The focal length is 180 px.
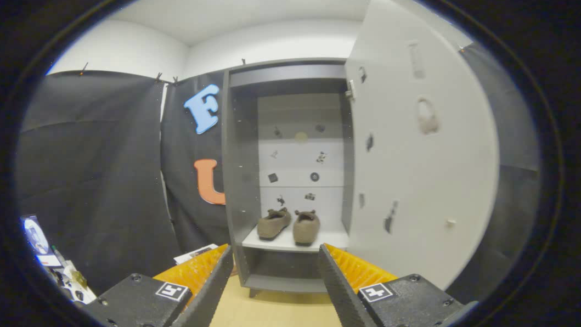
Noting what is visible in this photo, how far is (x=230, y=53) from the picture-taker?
1.141 metres

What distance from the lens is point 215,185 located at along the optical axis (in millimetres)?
995

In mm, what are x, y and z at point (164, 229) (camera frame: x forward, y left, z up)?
(902, 863, -508)

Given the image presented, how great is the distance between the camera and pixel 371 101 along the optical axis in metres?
0.316

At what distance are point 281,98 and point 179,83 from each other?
3.320 feet

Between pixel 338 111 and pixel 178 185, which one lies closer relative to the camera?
pixel 338 111

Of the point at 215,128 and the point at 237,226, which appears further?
the point at 215,128

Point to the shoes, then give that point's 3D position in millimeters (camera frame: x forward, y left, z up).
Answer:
(306, 230), at (478, -51, -222)

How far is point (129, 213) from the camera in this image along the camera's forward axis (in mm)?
700

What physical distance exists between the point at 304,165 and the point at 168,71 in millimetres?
1447

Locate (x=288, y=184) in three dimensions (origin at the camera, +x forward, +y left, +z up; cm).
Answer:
(72.8, 0.6, -10.0)

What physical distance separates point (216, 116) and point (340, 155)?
82.8 centimetres

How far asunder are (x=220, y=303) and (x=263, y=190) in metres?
0.622

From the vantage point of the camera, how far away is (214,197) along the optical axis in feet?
3.230

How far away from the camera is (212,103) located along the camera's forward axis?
41.74 inches

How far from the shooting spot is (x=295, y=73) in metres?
0.464

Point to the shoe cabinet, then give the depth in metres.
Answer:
(238, 198), 0.535 metres

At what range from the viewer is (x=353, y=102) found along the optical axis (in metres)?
0.449

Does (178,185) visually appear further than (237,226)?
Yes

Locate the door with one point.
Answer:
(421,159)
